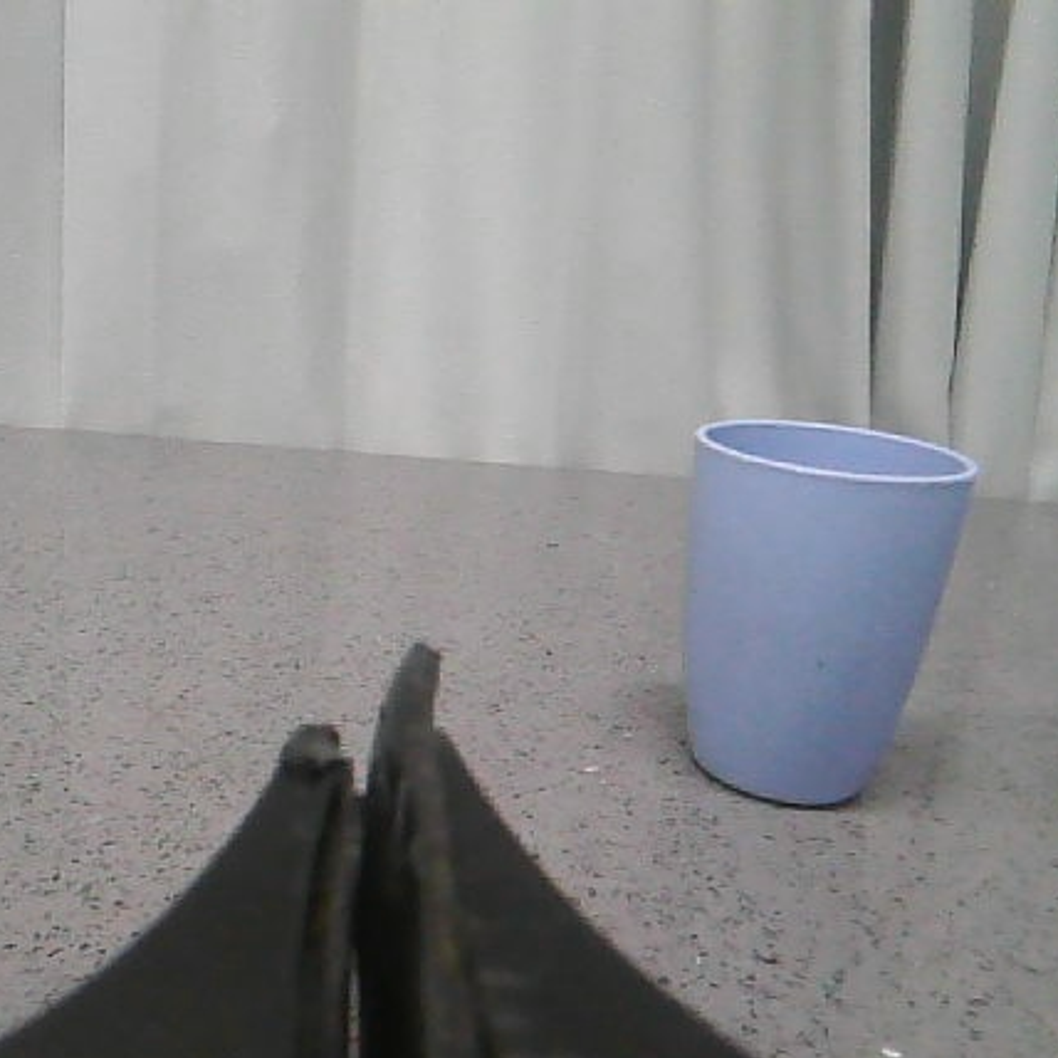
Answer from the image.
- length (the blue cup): 0.12m
